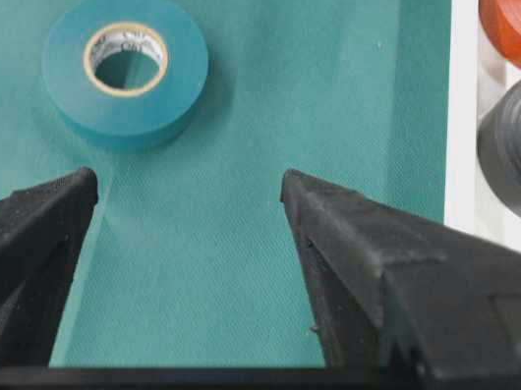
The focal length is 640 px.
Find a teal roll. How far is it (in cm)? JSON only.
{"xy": [176, 65], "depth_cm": 27.9}
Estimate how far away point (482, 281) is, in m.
0.084
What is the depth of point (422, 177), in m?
0.282
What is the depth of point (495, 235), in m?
0.271
